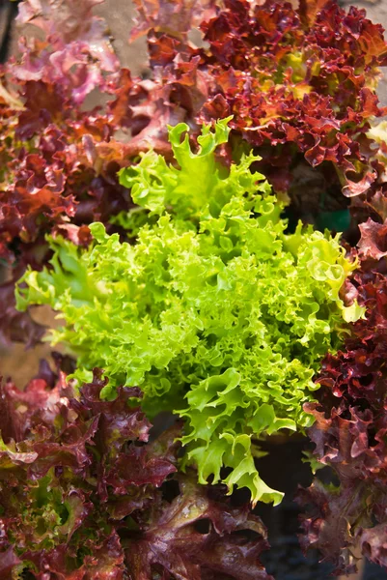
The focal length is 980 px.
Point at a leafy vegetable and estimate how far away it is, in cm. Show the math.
Position in the image: (203, 305)
Edges: (127, 169), (281, 494)
Size in pixels = sqrt((281 - 127)^2 + (494 - 169)^2) = 360 px
Actual size ≈ 24.0 cm
Distance = focal length * actual size / size in pixels = 980 * 24.0 / 360 = 65.3 cm
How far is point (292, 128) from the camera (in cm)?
66.5
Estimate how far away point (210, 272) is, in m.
0.639
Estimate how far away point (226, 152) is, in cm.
68.4
